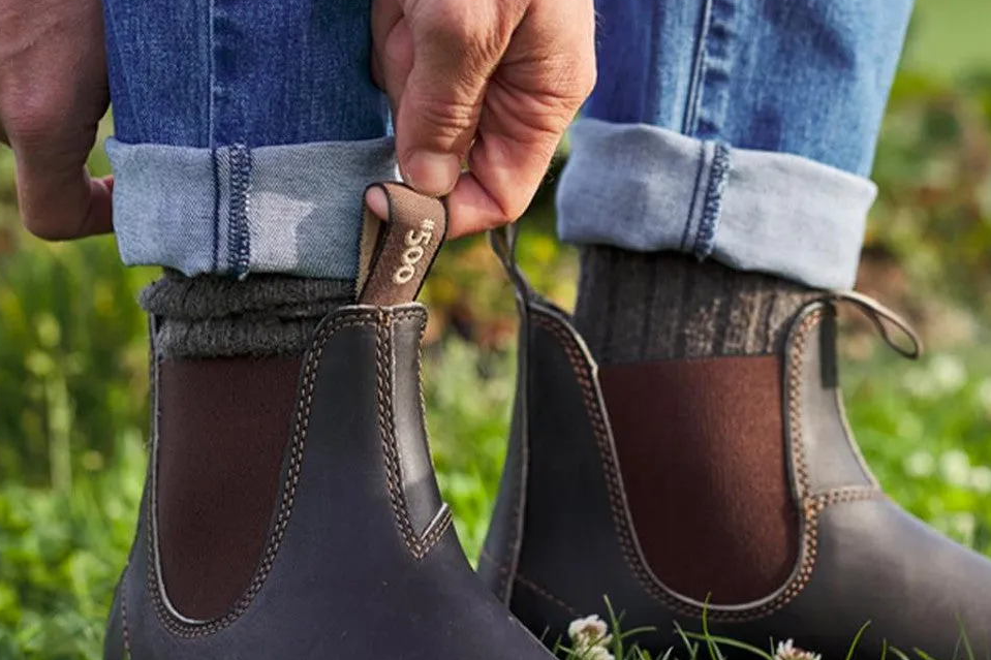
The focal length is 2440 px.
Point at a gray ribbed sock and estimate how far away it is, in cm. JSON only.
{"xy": [678, 308], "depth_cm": 107.8}
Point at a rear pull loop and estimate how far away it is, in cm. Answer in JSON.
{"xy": [399, 246], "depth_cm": 92.2}
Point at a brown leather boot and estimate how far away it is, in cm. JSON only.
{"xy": [388, 647], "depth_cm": 89.4}
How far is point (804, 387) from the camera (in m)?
1.079
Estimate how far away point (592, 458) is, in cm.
106.9
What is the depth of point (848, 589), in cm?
105.8
